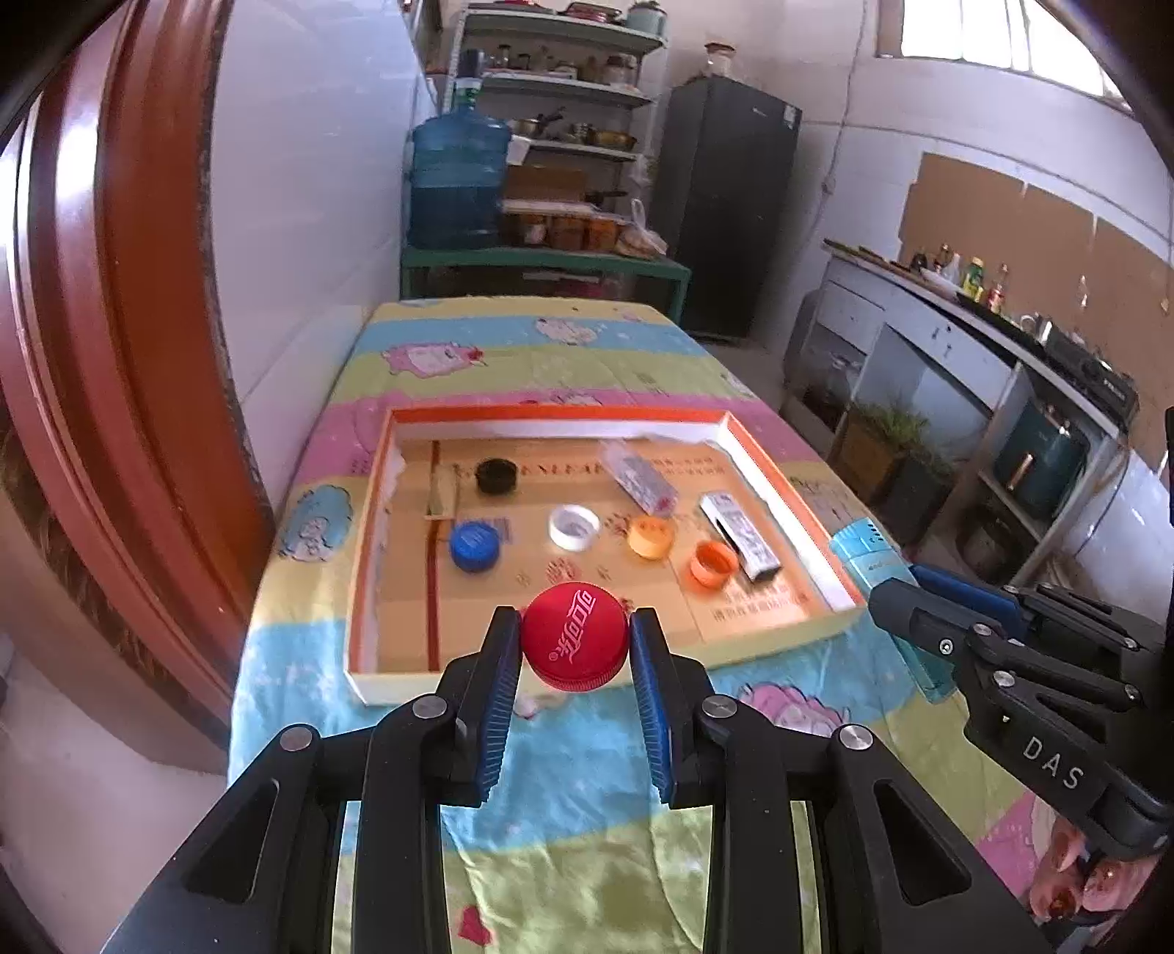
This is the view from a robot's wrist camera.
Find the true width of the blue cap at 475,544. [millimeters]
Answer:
29
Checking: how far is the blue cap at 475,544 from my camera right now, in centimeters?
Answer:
25.4
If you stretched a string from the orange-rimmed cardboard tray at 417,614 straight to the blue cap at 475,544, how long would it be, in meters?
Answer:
0.052
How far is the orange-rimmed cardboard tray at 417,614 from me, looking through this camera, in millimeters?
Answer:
231
